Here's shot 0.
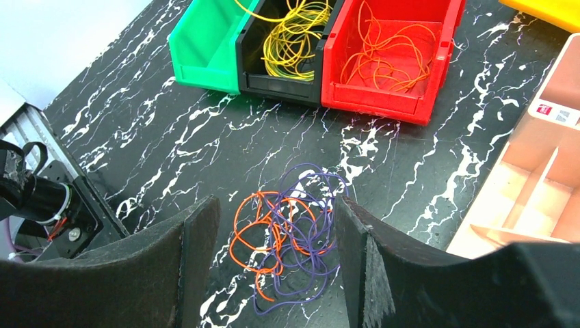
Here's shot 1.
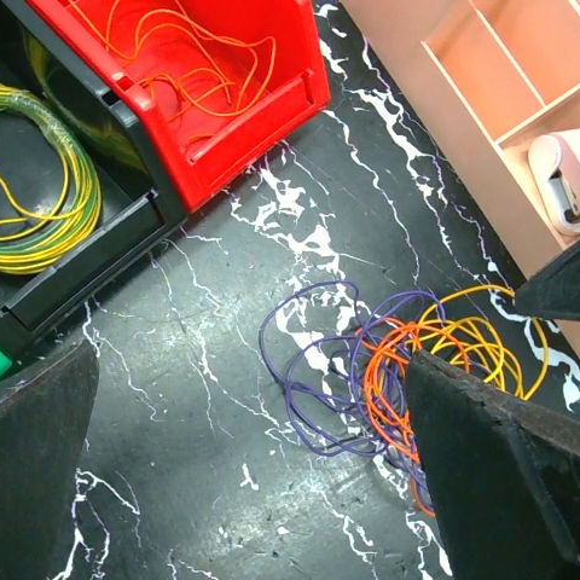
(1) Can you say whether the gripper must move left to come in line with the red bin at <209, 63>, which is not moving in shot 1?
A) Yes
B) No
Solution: A
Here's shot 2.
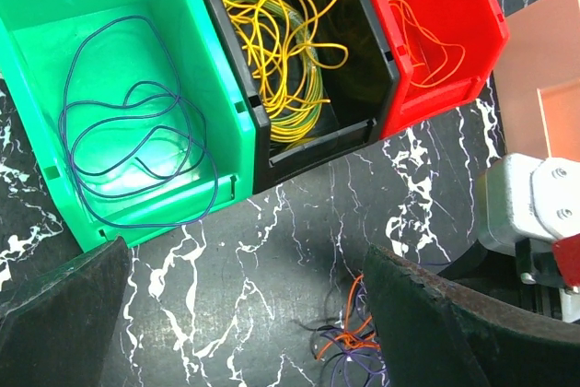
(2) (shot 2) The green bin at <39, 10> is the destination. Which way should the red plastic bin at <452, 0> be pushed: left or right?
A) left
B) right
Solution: A
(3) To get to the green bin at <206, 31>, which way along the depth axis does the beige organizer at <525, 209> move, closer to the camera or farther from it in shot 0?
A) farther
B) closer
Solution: A
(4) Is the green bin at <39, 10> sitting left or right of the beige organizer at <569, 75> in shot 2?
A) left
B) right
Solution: A
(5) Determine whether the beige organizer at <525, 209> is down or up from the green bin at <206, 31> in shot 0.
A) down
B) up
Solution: A
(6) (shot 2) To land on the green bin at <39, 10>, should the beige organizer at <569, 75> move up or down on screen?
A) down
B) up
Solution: B
